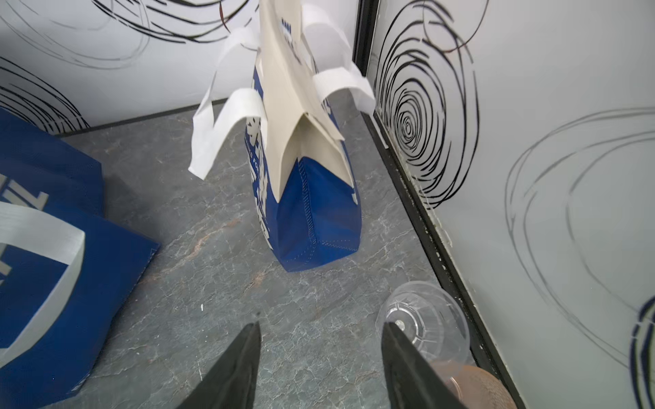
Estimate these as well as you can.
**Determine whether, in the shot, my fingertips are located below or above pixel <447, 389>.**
Above

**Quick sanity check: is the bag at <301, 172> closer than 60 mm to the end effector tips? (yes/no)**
No

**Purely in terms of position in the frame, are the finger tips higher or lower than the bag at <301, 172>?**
Lower

